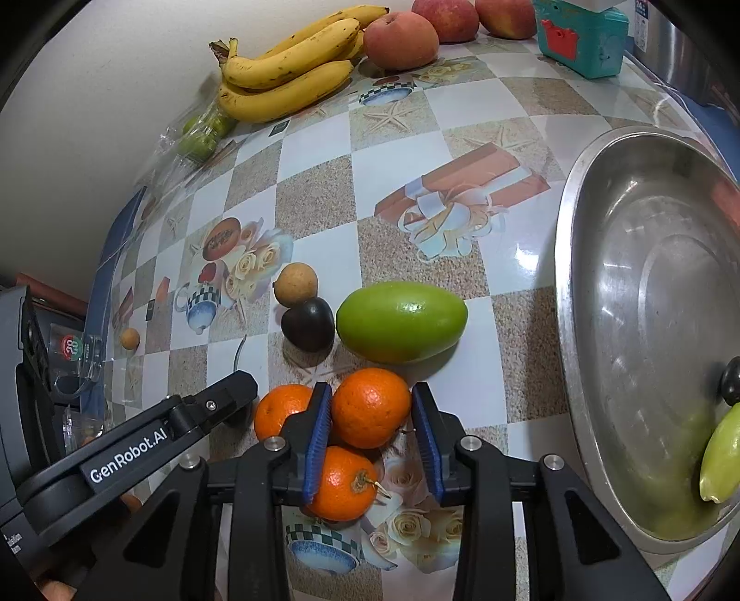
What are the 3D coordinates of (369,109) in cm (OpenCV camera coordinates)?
(0.1, -17.6, 19.3)

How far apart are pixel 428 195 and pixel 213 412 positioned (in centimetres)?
17.0

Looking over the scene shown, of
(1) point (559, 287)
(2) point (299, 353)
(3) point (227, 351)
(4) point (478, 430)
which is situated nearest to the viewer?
(1) point (559, 287)

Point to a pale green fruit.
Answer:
[721, 455]

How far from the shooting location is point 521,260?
0.419ft

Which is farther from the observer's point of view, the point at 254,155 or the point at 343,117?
the point at 254,155

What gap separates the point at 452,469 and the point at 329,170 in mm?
200

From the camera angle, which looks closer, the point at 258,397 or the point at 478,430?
the point at 478,430

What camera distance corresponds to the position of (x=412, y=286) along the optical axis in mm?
118

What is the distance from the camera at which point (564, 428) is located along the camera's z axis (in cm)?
10.2

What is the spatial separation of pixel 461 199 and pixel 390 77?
17.6 centimetres

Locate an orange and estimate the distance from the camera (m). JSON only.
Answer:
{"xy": [371, 407], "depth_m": 0.106}

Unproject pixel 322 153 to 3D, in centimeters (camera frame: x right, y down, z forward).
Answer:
(-3.7, -13.1, 19.6)

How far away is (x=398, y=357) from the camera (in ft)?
0.39

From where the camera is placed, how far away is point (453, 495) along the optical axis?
6.2 cm

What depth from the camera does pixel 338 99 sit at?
21.6 centimetres

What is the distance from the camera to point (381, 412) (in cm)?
10.6

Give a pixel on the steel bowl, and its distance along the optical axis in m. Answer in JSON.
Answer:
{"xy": [601, 230], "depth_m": 0.107}

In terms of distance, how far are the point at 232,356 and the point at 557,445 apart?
20.5 cm

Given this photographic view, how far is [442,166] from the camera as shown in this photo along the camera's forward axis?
6.12 inches
